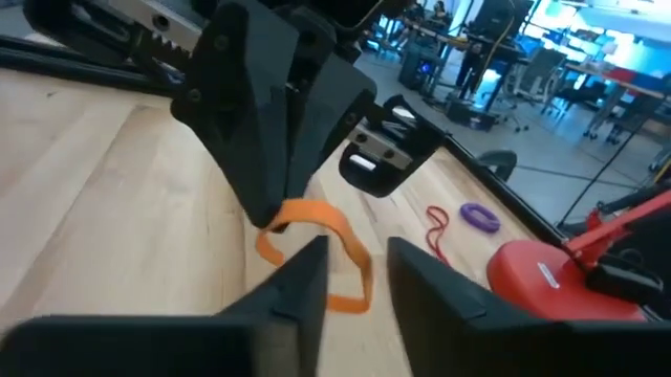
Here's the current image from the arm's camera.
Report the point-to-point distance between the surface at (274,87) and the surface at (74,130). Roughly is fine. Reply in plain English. Straight line: 36 centimeters.
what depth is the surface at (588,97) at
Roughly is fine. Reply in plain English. The depth is 408 centimeters.
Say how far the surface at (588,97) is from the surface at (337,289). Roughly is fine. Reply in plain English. About 506 centimeters, straight-line.
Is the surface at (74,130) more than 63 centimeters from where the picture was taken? nope
